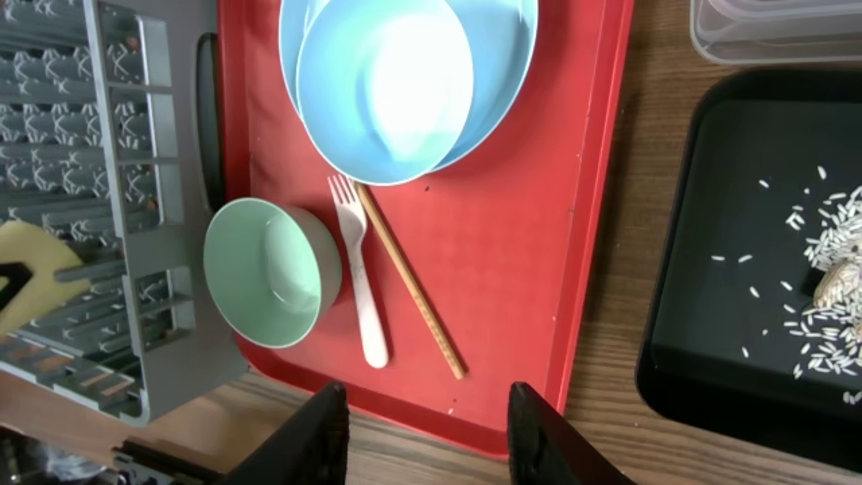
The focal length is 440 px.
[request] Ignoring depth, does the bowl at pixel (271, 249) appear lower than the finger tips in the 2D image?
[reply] No.
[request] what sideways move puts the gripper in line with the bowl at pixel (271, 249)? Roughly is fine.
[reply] 5 in left.
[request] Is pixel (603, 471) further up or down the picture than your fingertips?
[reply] Down.
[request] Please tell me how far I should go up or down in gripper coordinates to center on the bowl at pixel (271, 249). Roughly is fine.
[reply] 4 in down.
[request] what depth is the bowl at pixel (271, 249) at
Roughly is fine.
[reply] 15 in.
